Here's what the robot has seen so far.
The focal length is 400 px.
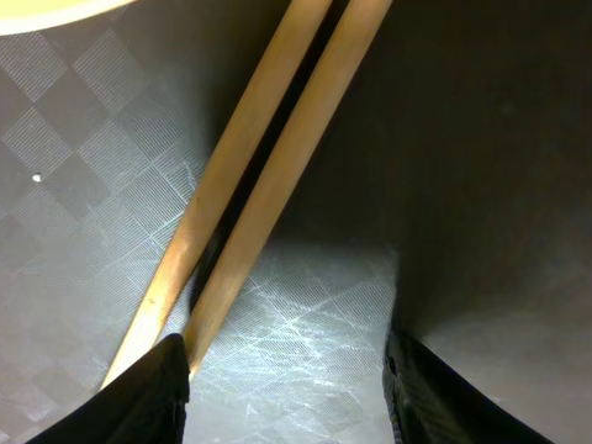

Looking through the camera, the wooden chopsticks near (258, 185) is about 8 cm away.
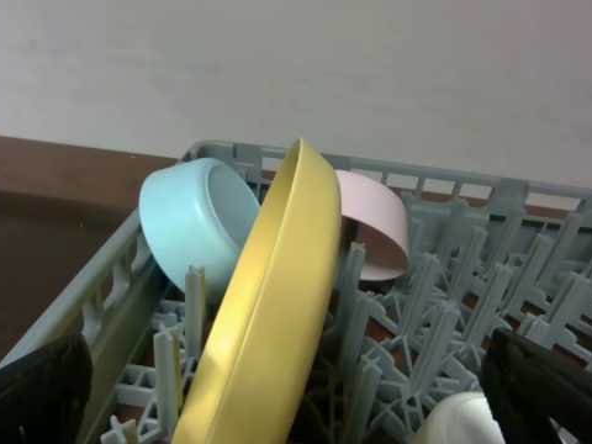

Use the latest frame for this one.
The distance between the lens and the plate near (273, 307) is 11 cm.
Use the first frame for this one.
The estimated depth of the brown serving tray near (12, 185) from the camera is 9 cm.
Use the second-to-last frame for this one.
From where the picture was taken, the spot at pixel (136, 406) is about 6 cm away.
